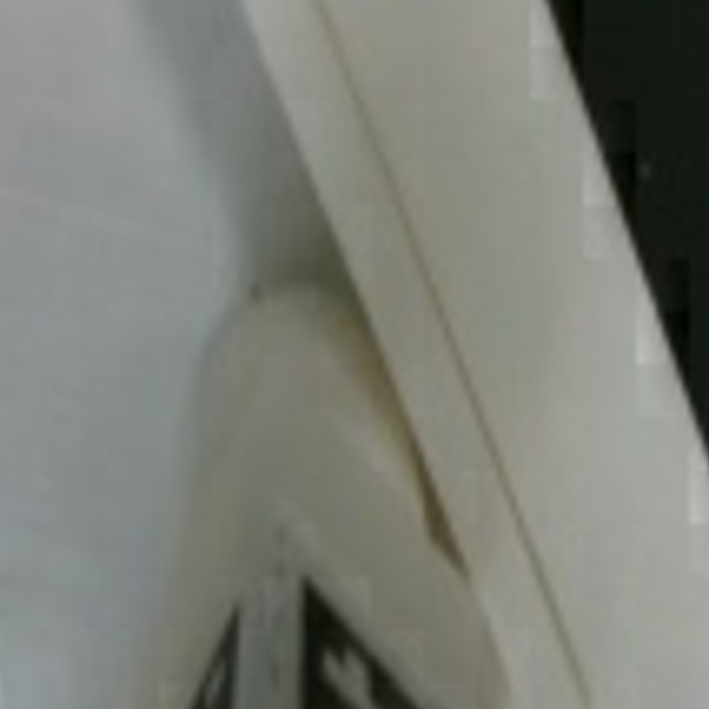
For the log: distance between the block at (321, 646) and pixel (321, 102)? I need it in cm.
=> 3.6
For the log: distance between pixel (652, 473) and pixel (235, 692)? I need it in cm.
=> 5.9
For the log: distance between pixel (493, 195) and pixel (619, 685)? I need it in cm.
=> 4.0
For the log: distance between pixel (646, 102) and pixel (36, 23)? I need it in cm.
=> 8.4
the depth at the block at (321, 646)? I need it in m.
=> 0.097
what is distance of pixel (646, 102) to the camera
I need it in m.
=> 0.148
